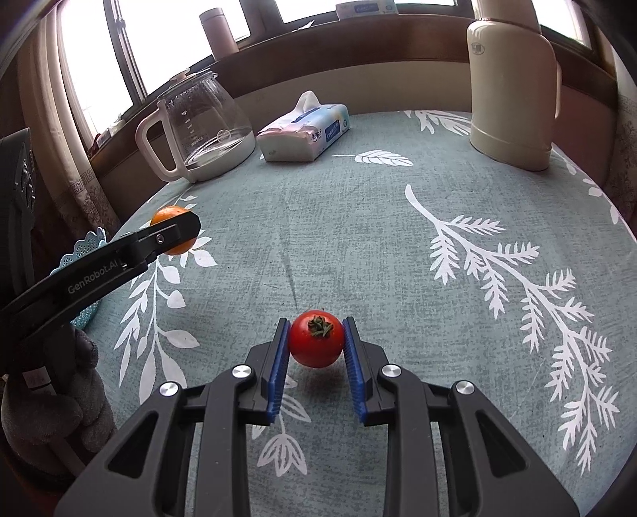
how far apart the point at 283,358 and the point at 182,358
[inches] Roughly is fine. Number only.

4

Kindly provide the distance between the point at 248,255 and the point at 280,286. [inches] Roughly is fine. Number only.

2

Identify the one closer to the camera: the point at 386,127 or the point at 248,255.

point at 248,255

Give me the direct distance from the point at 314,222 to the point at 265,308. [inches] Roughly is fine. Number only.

3

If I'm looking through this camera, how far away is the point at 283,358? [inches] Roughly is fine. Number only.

4

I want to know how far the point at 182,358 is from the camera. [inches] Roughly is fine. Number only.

6

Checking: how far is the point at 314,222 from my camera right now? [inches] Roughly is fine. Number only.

8

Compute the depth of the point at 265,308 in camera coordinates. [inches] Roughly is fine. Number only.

6

